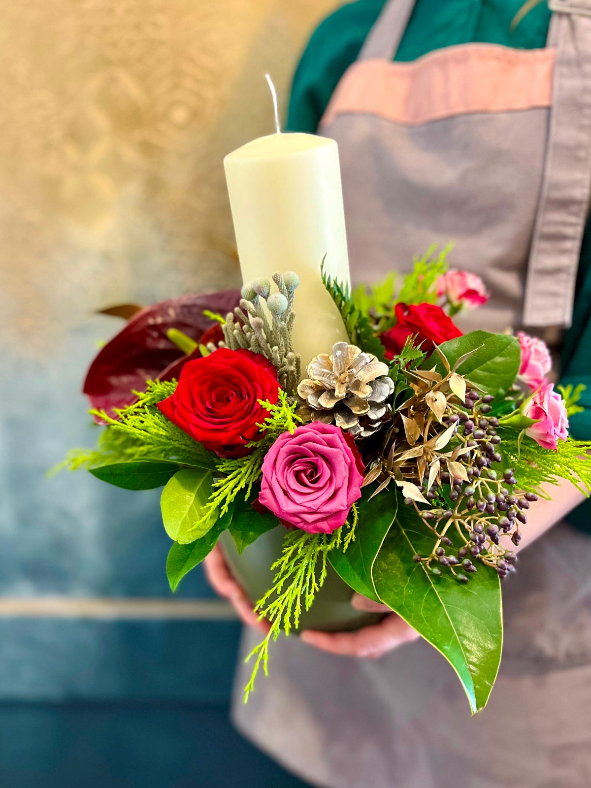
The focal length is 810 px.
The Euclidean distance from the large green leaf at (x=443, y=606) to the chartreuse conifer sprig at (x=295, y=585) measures 7.9 cm.
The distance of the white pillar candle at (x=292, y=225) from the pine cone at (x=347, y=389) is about 9.6 cm.
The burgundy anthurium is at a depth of 55.3 cm.
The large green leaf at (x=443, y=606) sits 42.6 cm from the camera.
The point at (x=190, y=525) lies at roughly 43.0 cm from the camera.
